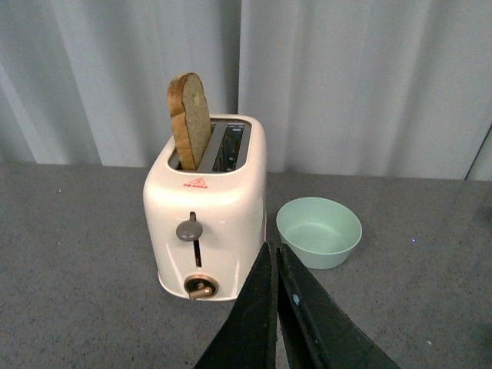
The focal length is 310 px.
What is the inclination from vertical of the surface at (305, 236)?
85°
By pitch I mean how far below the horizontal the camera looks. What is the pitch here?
32°
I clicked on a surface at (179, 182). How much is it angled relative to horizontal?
3°
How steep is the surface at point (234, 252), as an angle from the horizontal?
89°
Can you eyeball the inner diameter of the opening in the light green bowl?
4.6 in
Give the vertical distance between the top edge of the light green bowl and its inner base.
1.7 in
